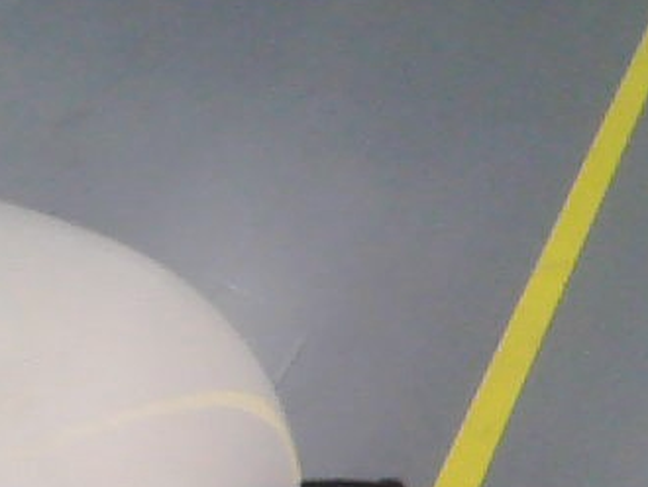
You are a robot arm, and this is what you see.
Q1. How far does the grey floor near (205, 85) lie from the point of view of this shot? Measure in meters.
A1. 2.1 m

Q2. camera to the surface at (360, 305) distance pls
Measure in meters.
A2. 1.5 m

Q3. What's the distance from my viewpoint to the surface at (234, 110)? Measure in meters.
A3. 2.0 m

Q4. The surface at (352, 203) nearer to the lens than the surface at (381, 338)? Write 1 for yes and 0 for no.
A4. 0

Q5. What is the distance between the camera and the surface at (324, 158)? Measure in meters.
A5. 1.8 m

